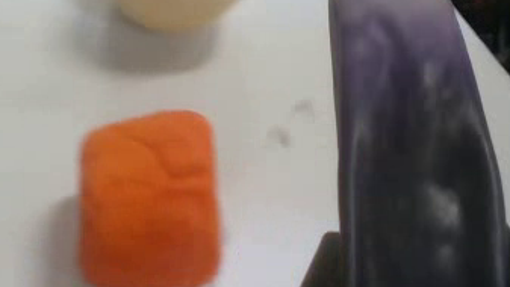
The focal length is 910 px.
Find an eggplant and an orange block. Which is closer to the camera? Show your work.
Eggplant: at (421, 203), depth: about 16.0 cm
Orange block: at (149, 207), depth: about 30.0 cm
Compare the depths: 16.0 < 30.0
Closer to the camera: eggplant
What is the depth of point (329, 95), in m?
0.410
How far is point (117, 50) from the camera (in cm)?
39.6
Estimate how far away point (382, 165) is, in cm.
16.4
